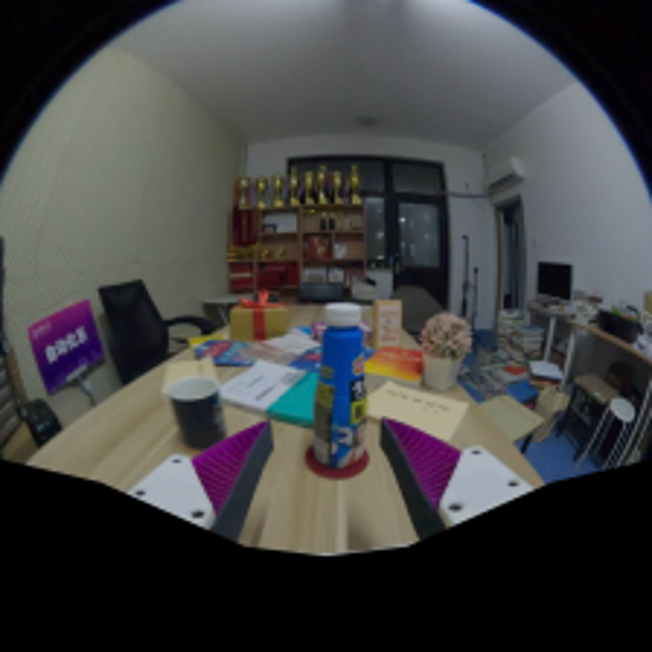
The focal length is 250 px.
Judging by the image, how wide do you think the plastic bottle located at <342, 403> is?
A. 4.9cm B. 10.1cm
A. 4.9cm
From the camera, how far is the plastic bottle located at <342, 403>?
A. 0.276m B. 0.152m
A. 0.276m
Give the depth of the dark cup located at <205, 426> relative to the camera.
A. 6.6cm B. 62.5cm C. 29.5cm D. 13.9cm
C. 29.5cm
